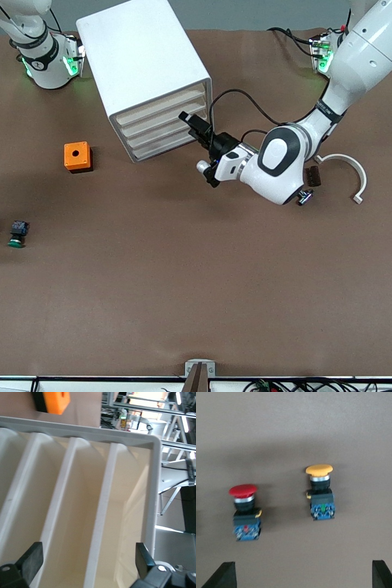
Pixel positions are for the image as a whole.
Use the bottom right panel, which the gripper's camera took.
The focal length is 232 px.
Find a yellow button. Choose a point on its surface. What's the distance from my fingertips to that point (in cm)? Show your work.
Where the fingertips would meet: pixel (304, 565), depth: about 16.4 cm
Yellow button: pixel (319, 493), depth: about 34.2 cm
Forward = object depth - fingertip depth = 34.2 - 16.4 = 17.8 cm
Right of the fingertips: about 1.1 cm
Down from the fingertips: about -4.1 cm
Distance = sqrt(forward^2 + right^2 + down^2) = sqrt(17.8^2 + 1.1^2 + (-4.1)^2) = 18.3 cm
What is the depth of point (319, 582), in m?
0.40
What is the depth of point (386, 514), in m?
0.38
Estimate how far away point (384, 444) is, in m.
0.36
